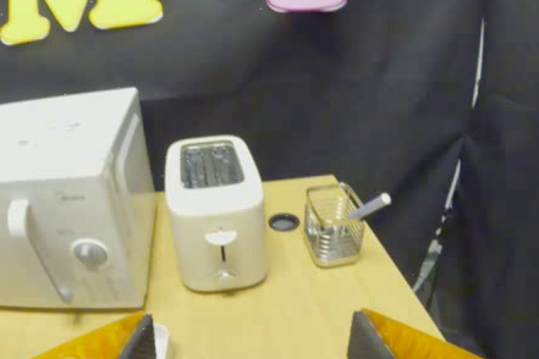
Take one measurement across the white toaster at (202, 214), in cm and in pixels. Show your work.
True size ≈ 11.8 cm
Edge pixels: (169, 219), (263, 207)
Size in pixels = √((263 - 169)² + (219 - 207)²) = 95 px
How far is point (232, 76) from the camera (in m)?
0.79
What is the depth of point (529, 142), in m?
0.63
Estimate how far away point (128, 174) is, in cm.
49.2
